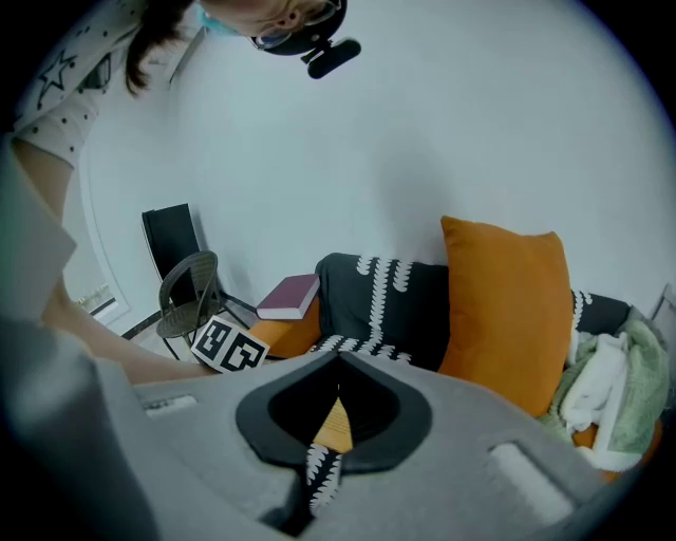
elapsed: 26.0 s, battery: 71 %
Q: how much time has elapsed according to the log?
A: 26.0 s have elapsed.
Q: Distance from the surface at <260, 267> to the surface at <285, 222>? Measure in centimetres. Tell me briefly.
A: My estimate is 35.7 cm.
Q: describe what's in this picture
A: A fisheye view past a grey gripper shows a sofa with a dark patterned cover, a large cushion, a book on the armrest, a bundle of green and white fabric, a chair by the wall and a person leaning in at the upper left.
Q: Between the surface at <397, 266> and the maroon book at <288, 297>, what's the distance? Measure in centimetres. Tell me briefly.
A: Approximately 35.2 cm.
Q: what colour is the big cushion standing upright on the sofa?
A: orange
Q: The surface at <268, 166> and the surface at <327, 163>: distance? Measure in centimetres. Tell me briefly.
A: About 29.7 cm.
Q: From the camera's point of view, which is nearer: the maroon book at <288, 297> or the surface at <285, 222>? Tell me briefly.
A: The maroon book at <288, 297> is closer to the camera.
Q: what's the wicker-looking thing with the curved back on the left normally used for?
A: sitting on
